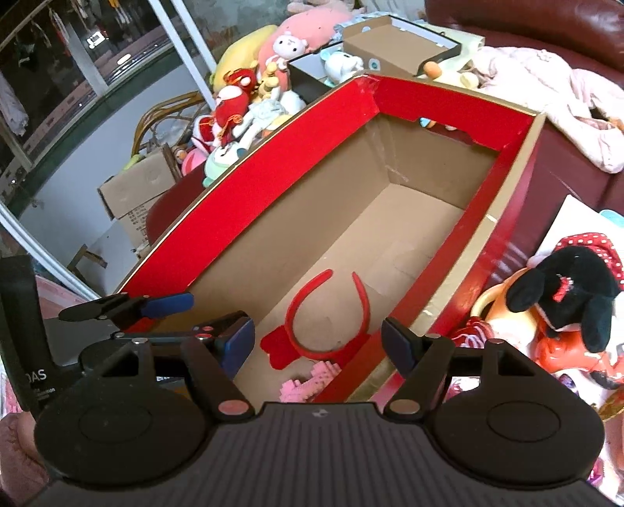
pixel (x=108, y=344)/the red headband @ (x=326, y=312) closer to camera	Pixel (x=108, y=344).
pixel (x=343, y=64) camera distance	73 centimetres.
pixel (x=191, y=374) camera distance	7 centimetres.
foreground pick, pixel (x=225, y=254) vs pixel (x=357, y=197)	Pixel (x=225, y=254).
greater camera distance (pixel (x=386, y=288), pixel (x=87, y=245))	Pixel (x=87, y=245).
